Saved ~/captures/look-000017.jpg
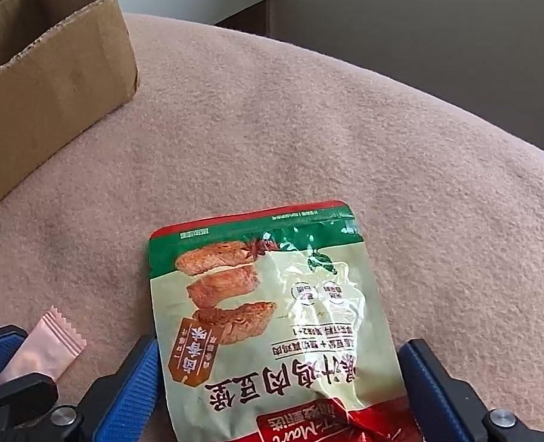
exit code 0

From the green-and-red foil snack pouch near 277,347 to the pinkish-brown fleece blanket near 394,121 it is thirteen centimetres.
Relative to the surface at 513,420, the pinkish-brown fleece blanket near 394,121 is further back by eleven centimetres.
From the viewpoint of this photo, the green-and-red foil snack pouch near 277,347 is ten centimetres away.
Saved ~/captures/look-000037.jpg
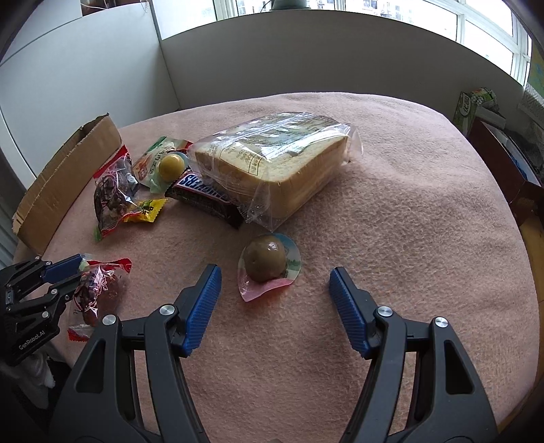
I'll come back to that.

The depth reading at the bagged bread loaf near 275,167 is eleven centimetres.
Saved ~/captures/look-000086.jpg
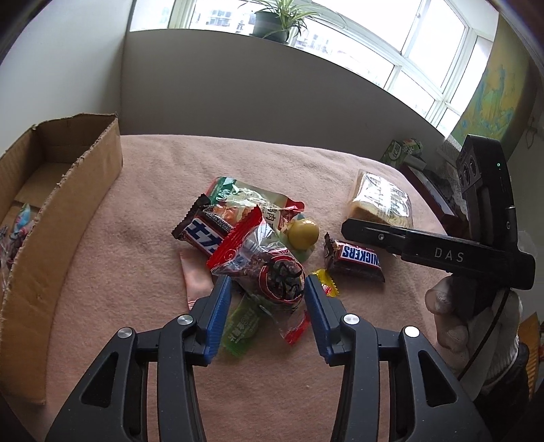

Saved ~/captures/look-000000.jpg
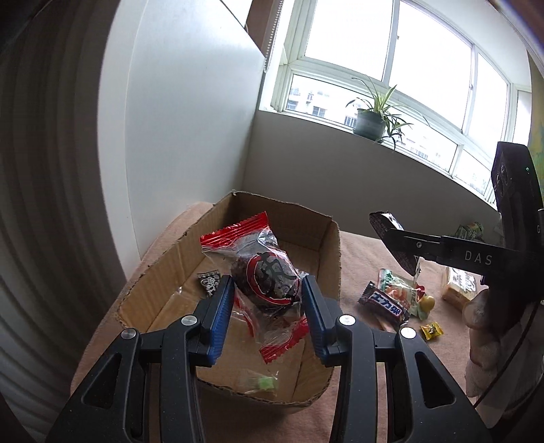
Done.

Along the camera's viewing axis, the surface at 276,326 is eleven centimetres out.
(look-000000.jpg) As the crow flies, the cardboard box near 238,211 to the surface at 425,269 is forty centimetres.
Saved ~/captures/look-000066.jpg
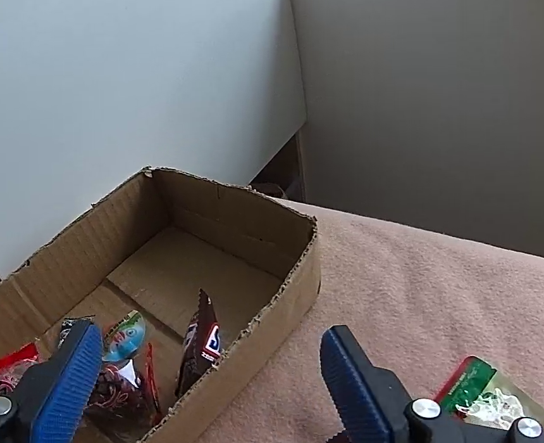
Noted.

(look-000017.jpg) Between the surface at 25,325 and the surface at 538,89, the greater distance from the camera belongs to the surface at 538,89.
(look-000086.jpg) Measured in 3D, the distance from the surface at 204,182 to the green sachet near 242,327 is fifteen centimetres.
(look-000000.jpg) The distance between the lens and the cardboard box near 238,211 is thirty-four centimetres.
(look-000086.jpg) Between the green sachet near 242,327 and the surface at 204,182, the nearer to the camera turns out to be the green sachet near 242,327.
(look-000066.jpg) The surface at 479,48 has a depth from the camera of fifty-two centimetres.
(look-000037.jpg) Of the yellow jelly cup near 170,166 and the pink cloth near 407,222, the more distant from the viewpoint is the yellow jelly cup.
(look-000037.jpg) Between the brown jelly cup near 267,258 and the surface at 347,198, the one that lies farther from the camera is the surface at 347,198.
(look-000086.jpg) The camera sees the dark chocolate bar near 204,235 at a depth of fifteen centimetres.
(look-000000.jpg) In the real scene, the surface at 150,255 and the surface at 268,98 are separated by eighty-three centimetres, point to point.
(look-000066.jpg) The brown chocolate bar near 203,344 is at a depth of seventeen centimetres.
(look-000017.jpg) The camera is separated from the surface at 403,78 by fifty-nine centimetres.
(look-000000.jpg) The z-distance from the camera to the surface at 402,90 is one hundred nine centimetres.
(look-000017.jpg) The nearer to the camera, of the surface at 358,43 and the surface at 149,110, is the surface at 149,110.
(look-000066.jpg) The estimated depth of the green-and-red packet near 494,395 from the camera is nineteen centimetres.
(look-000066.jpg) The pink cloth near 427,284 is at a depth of twenty-six centimetres.
